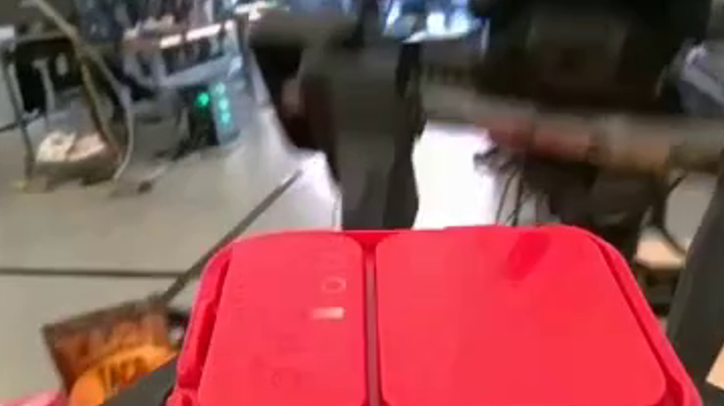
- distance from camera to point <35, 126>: 448.1 cm
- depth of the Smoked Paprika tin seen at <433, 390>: 7.6 cm
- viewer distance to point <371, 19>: 19.2 cm
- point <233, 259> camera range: 10.1 cm
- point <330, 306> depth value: 9.0 cm
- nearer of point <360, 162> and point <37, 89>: Point <360, 162>
